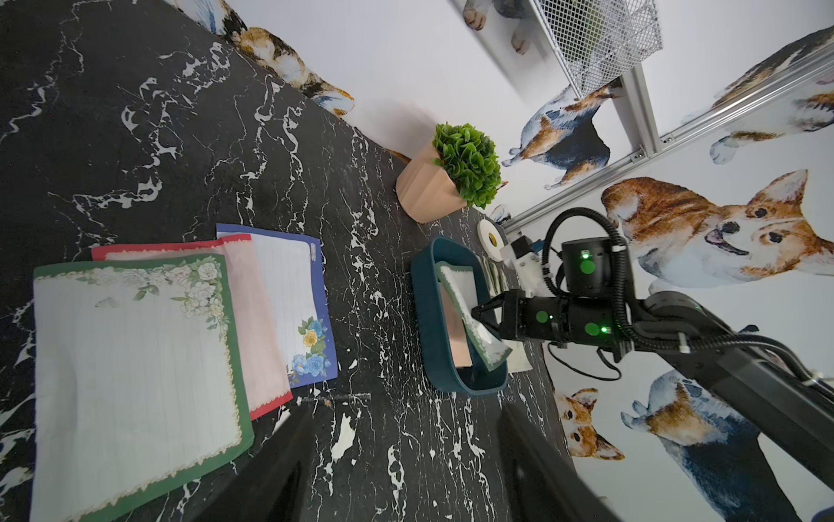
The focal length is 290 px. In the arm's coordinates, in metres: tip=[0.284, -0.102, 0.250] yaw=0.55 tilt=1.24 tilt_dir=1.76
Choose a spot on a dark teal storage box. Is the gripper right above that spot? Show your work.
Dark teal storage box: pixel (450, 376)
Going straight down, the gripper lands at: (200, 453)
Gap right in the image ≈ 0.262 m
Gap up in the image ≈ 0.093 m
Image right, in the arm's axes = (cos(yaw), sin(yaw)) = (cos(0.55), sin(0.55)) = (0.853, 0.523)
Image up, in the arm's axes = (-sin(yaw), cos(yaw)) = (-0.523, 0.853)
Move = gap right × image right + gap up × image up = 0.262 × (0.853, 0.523) + 0.093 × (-0.523, 0.853) = (0.175, 0.216) m
New position = tip + move = (0.284, -0.102) + (0.175, 0.216) = (0.459, 0.114) m
Length of the move = √(0.175² + 0.216²) = 0.278 m
Lined up (within 0.02 m)? 0.278 ≥ 0.02, so no
